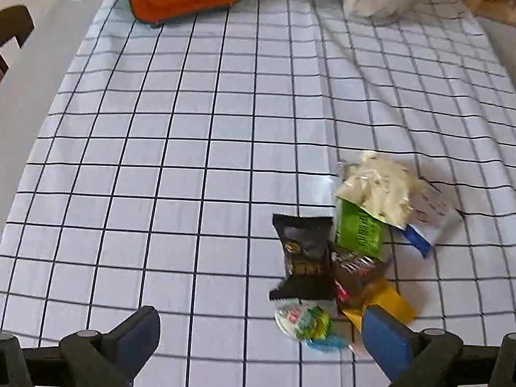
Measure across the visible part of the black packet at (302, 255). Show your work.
Actual span ≈ 7.1 cm
Edge pixels: (302, 217), (302, 299)
Span in pixels = 299 - 217 = 82 px
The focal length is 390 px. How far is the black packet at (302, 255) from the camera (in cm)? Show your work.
Distance = focal length · actual span / span in pixels = 390 · 7.1 / 82 = 33.8 cm
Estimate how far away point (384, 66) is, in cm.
50.3
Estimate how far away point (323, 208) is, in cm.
38.5
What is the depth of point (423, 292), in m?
0.349
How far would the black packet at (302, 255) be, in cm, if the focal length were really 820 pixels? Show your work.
Distance = focal length · actual span / span in pixels = 820 · 7.1 / 82 = 71.0 cm
